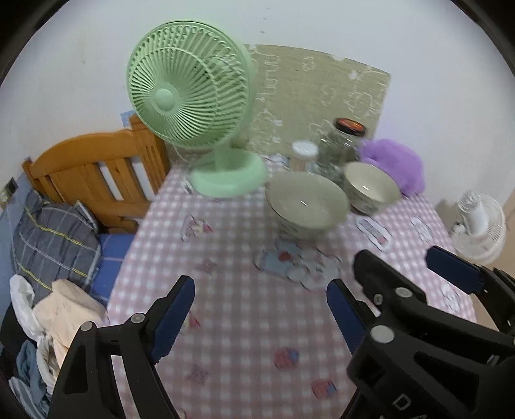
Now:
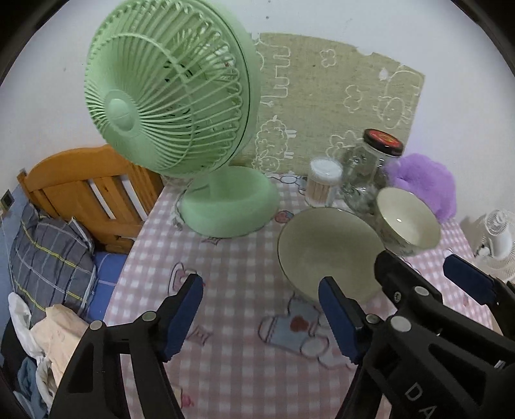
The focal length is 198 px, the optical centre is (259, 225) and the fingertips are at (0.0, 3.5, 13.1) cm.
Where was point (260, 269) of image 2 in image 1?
[253, 218]
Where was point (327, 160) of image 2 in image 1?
[306, 142]
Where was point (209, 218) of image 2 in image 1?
[214, 184]
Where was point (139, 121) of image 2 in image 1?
[178, 105]
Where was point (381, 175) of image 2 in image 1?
[352, 155]
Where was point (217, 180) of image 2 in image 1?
[221, 156]
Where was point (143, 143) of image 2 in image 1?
[177, 120]
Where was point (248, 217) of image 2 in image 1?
[245, 183]
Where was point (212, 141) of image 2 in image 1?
[226, 120]
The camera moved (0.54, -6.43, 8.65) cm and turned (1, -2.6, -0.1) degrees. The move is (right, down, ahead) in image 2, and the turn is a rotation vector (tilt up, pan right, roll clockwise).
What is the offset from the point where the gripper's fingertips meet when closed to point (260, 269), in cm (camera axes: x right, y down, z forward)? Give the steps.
Match in image 1: (253, 218)
Lens distortion: small
With the camera's turn undone = (253, 218) rotated by (-1, 2.6, 0.1) degrees = (262, 221)
Disparity in y = 221 - 269 = -48 px
Pixels from centre = 221 - 225 = -4 px
Depth = (focal length · move down - pixels from centre · move ahead) / disparity = (198 · (-6.43) - (-4) · 8.65) / (-48) = (-1273.14 - (-34.6)) / (-48) = -1238.54 / (-48) = 25.8 cm
Right of the camera = (x - centre x) · depth / focal length = (260 - 259) · 25.8 / 198 = 0.1 cm
Down from the camera = (y - centre y) · depth / focal length = (269 - 225) · 25.8 / 198 = 5.7 cm
Offset = (right, down, depth) - fingertips = (0.1, 5.7, 25.8) - (0.0, 3.5, 13.1) = (0.1, 2.2, 12.7) cm
Is that point where the fingertips would close? no
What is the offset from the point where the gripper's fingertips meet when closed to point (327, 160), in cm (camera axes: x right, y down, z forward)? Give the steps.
Match in image 1: (306, 142)
Lens distortion: too large to triangulate
Estimated depth ≈ 30.7 cm
Right of the camera ≈ 11.4 cm
Down from the camera ≈ -10.9 cm
Offset = (right, down, depth) - fingertips = (11.4, -10.9, 30.7) - (0.0, 3.5, 13.1) = (11.4, -14.4, 17.6) cm
Is that point where the fingertips would close? no
